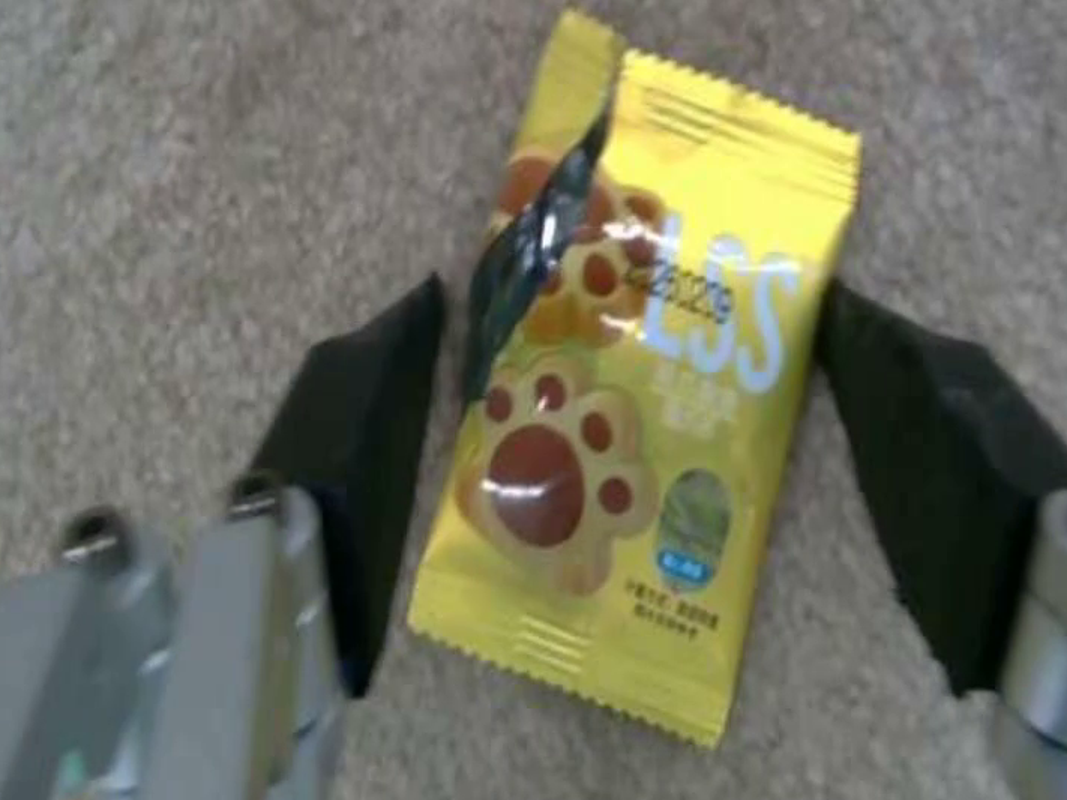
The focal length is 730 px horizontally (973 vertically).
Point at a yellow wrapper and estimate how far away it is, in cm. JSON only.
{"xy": [599, 533], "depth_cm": 11.9}
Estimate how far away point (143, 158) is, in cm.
12.9
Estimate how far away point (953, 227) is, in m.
0.122
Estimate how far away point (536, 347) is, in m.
0.119
